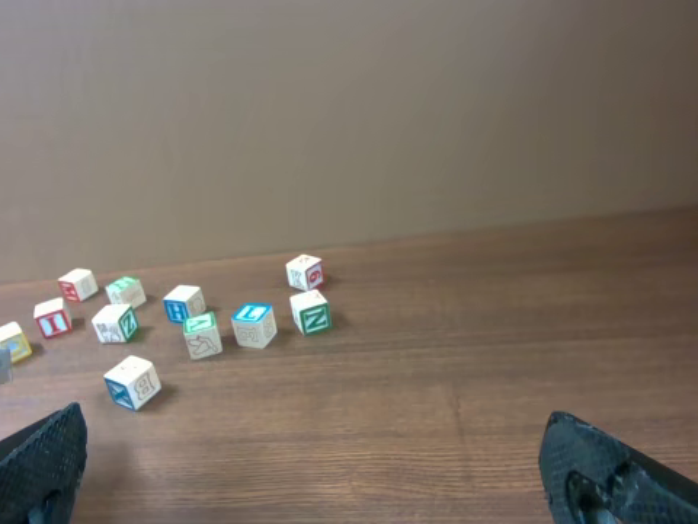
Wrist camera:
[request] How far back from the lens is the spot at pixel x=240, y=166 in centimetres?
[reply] 59.0 cm.
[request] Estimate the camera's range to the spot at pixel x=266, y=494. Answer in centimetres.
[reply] 29.7 cm.
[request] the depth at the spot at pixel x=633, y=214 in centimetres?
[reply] 62.0 cm.
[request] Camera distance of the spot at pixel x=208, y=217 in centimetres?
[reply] 61.9 cm.
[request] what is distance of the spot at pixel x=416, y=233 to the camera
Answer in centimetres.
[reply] 63.7 cm.
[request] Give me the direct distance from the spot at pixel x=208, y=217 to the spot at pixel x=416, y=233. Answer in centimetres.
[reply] 27.8 cm.
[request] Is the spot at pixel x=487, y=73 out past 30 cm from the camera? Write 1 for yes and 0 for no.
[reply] 1
